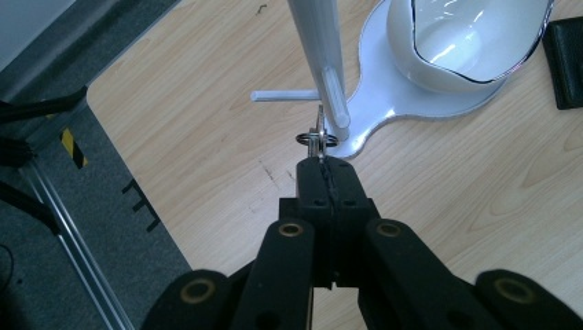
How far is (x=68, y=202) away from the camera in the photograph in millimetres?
1170

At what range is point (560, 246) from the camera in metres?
0.293

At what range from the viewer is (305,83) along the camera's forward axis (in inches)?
14.60

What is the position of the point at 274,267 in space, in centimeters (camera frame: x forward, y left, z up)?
(6.2, 0.4, -2.1)

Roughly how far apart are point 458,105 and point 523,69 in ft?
0.275

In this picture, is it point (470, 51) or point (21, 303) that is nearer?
point (470, 51)

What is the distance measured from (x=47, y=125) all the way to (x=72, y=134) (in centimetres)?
13.7

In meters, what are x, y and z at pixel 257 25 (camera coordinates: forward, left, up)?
(0.396, 0.045, 0.186)

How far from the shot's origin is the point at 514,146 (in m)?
0.314

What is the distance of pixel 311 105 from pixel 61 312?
1.322m

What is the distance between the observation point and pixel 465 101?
318 mm

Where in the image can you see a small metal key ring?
(316, 138)

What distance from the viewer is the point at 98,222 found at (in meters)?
1.131

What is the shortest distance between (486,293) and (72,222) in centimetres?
143.0

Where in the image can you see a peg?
(337, 96)

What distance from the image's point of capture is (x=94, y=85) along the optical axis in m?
0.437

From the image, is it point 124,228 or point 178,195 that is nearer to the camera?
point 178,195

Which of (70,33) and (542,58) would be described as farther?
(70,33)

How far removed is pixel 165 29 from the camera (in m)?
0.425
